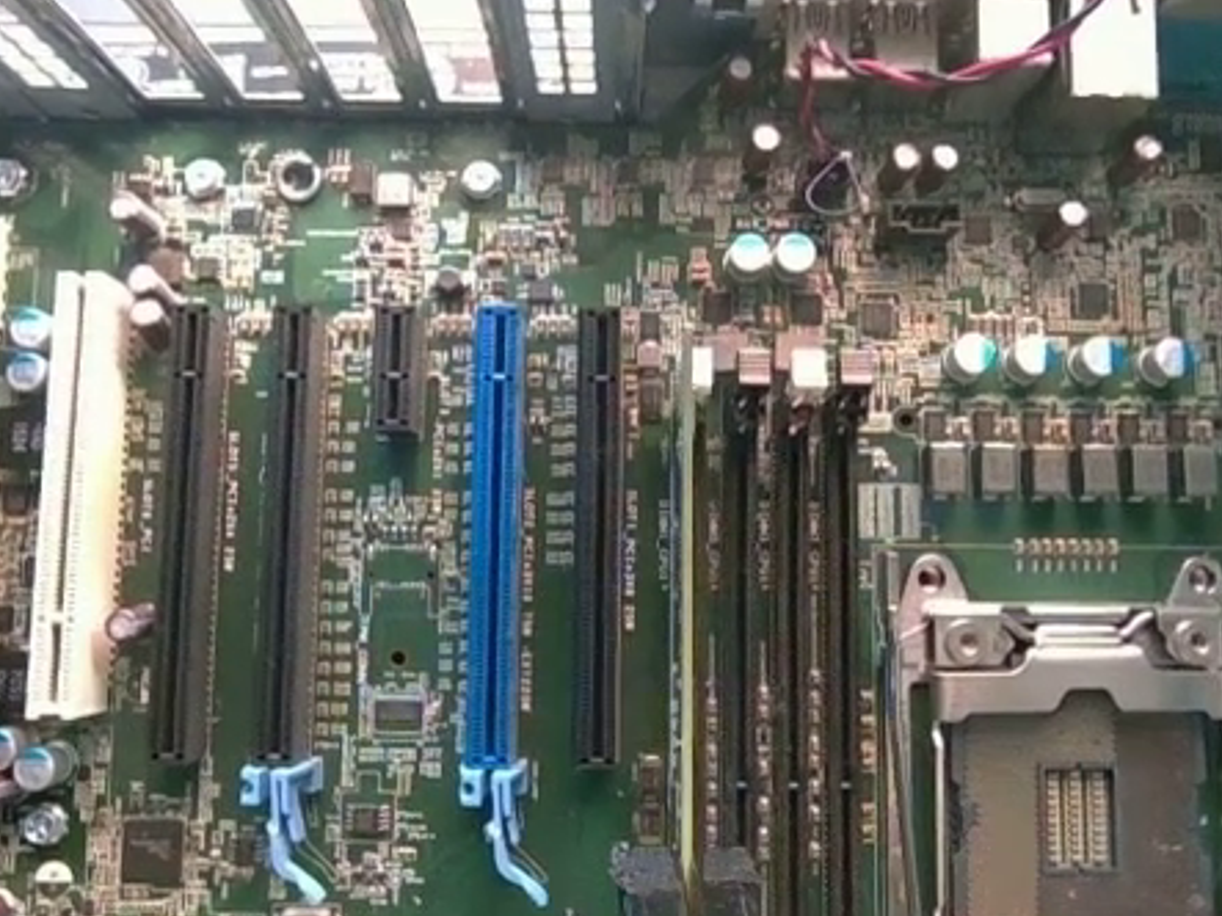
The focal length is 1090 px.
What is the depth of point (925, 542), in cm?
22.4
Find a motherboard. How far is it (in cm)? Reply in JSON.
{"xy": [586, 503], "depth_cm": 21.8}
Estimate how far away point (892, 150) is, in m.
0.224
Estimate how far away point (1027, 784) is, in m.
0.216
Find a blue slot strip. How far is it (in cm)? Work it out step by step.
Pixel: (492, 779)
Opposite edges: (480, 307), (504, 875)
Apparent size = sqrt((504 - 480)^2 + (875 - 307)^2) = 569 px
Real size ≈ 10.9 cm
Distance = focal length * real size / apparent size = 1090 * 10.9 / 569 = 20.9 cm
